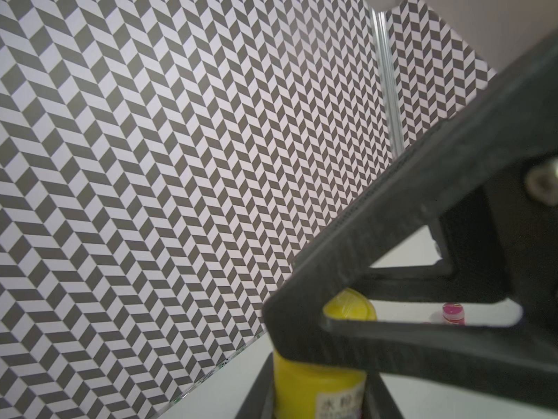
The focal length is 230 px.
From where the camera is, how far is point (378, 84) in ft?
2.317

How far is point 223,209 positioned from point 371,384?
469 millimetres

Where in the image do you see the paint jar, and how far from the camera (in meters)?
(308, 377), 0.064 meters

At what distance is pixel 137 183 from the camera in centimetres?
43.8

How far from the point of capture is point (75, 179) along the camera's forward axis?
40.0 cm

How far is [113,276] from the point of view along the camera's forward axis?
17.03 inches

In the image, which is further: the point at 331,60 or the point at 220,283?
the point at 331,60

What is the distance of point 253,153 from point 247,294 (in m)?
0.302

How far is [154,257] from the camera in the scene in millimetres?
459

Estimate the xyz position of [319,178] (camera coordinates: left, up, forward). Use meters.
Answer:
(-0.117, 0.076, 0.629)

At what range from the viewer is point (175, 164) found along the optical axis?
0.463m

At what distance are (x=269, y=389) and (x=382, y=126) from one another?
2.601ft

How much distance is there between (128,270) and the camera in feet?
1.451

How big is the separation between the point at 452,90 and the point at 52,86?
0.809 meters

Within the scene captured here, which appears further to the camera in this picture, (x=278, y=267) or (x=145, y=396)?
(x=278, y=267)

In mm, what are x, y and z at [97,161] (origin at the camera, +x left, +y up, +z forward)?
(281, 68, 410)

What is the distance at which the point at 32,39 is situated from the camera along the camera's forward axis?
1.218ft
